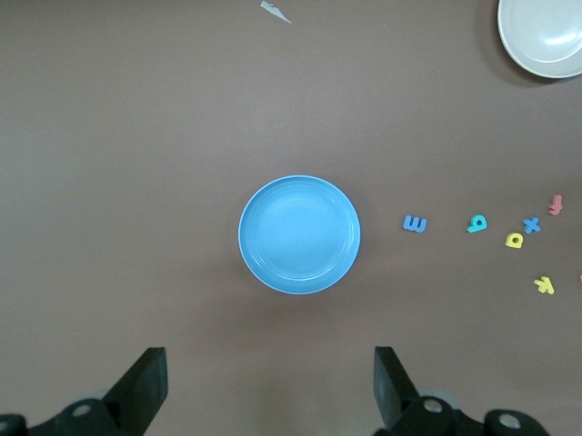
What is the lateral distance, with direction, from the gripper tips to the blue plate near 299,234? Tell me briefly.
Just about 19 mm right.
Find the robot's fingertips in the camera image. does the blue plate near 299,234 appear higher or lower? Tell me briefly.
In the camera image, the blue plate near 299,234 appears higher than the robot's fingertips.
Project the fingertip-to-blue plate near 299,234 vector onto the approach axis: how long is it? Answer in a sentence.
The blue plate near 299,234 is 426 mm ahead.
